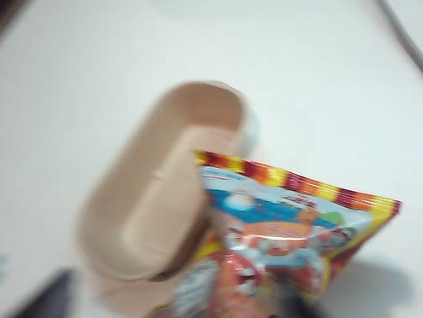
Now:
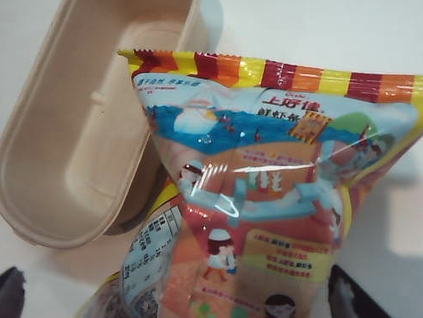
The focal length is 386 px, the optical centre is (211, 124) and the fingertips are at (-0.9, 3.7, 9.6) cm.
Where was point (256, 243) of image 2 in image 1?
[268, 280]
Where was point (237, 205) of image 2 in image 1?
[260, 256]
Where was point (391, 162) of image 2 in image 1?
[357, 247]
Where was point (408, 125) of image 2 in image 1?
[365, 224]
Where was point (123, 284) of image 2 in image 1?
[176, 303]
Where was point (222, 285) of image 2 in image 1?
[245, 303]
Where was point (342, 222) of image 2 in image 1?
[322, 278]
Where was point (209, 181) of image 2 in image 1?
[245, 239]
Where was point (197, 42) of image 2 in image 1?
[243, 149]
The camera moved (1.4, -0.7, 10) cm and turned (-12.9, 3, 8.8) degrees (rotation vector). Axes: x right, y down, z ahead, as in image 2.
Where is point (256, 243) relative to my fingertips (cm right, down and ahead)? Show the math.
Match in image 1: (268, 280)
Lens distortion: small
With the camera's turn undone = (268, 280) rotated by (12.9, -3, -8.8) degrees = (260, 177)
Shift in y = 177 - 243 = -66 px
Pixels from centre = 177 - 124 = 53 px
Depth = (focal length · move down - pixels from centre · move ahead) / shift = (386 · (-0.7) - 53 · 10) / (-66) = (-270.2 - 530) / (-66) = -800.2 / (-66) = 12.1 cm
Right of the camera = (x - centre x) · depth / focal length = (256 - 211) · 12.1 / 386 = 1.4 cm
Down from the camera = (y - centre y) · depth / focal length = (243 - 124) · 12.1 / 386 = 3.7 cm
Offset = (right, down, depth) - fingertips = (1.4, 3.7, 12.1) - (-0.9, 3.7, 9.6) = (2.3, 0.0, 2.5) cm
If I closed now, would that point be between the fingertips? no
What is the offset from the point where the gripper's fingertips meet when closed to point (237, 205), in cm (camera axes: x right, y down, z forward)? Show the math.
Match in image 1: (260, 256)
Lens distortion: small
With the camera's turn undone = (260, 256) rotated by (12.9, -3, -8.8) degrees = (250, 157)
Shift in y = 157 - 205 = -48 px
Pixels from centre = 157 - 124 = 33 px
Depth = (focal length · move down - pixels from centre · move ahead) / shift = (386 · (-0.7) - 33 · 10) / (-48) = (-270.2 - 330) / (-48) = -600.2 / (-48) = 12.5 cm
Right of the camera = (x - centre x) · depth / focal length = (237 - 211) · 12.5 / 386 = 0.8 cm
Down from the camera = (y - centre y) · depth / focal length = (205 - 124) · 12.5 / 386 = 2.6 cm
Offset = (right, down, depth) - fingertips = (0.8, 2.6, 12.5) - (-0.9, 3.7, 9.6) = (1.7, -1.1, 2.9) cm
If I closed now, would that point be between the fingertips? no
